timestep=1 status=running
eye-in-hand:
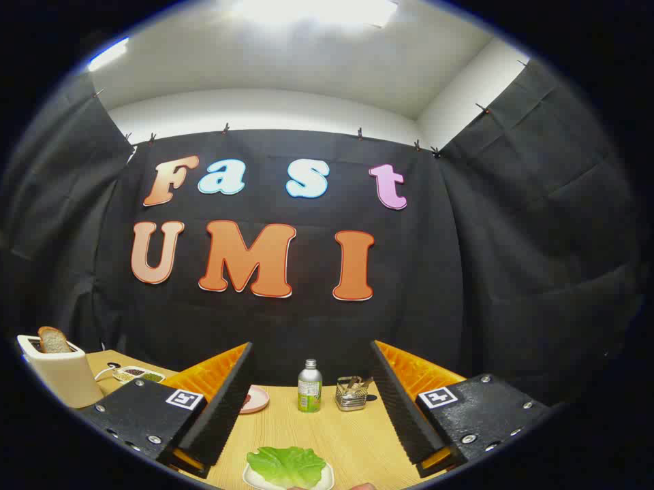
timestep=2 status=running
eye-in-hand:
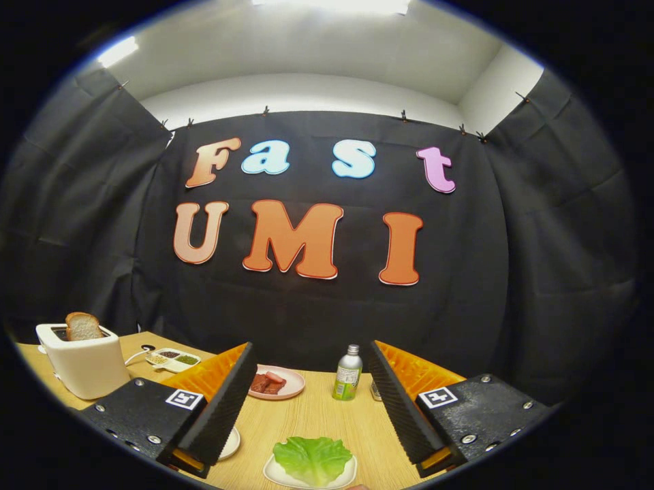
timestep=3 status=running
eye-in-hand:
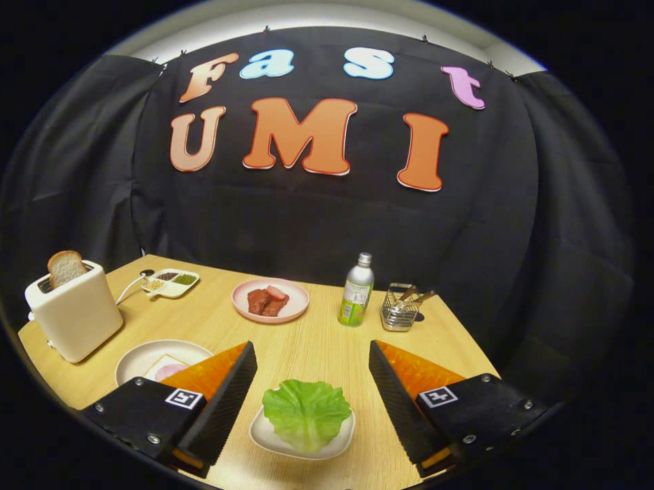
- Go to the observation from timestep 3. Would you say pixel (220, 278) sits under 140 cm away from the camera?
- yes
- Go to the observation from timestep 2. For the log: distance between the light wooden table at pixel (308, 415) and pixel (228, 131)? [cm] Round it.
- I get 152 cm.
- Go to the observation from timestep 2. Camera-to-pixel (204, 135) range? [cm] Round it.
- Maybe 109 cm.
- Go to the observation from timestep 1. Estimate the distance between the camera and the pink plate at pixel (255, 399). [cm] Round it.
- About 48 cm from the camera.
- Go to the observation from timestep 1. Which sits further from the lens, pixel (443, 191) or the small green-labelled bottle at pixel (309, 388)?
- I think pixel (443, 191).
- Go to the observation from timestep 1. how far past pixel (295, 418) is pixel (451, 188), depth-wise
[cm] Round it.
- Around 67 cm deeper.
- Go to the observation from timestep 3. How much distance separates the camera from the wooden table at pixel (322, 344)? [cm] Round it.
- The camera is 42 cm from the wooden table at pixel (322, 344).
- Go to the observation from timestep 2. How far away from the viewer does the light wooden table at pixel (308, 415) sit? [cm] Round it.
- 37 cm from the camera.
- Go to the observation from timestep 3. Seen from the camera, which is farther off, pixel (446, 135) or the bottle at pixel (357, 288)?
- The farther one is pixel (446, 135).
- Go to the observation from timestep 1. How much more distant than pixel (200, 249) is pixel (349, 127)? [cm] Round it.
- My estimate is 67 cm.
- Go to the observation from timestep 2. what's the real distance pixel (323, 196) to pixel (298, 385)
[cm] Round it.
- It's about 79 cm.
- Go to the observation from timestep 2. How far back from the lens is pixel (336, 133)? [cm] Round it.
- It's 101 cm away.
